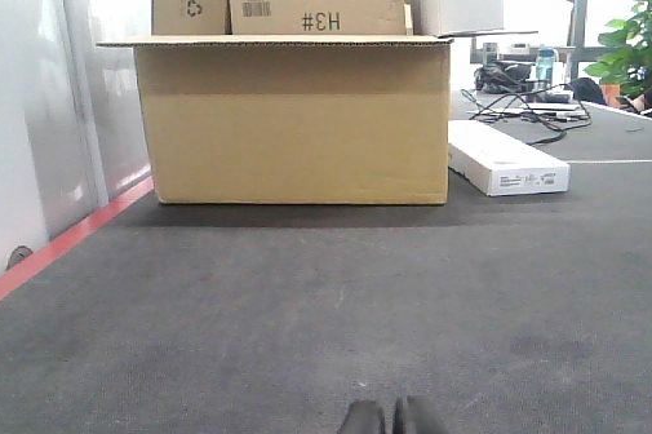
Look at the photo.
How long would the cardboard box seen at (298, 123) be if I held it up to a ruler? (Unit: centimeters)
~44.5 centimeters
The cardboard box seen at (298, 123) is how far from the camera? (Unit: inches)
~37.2 inches
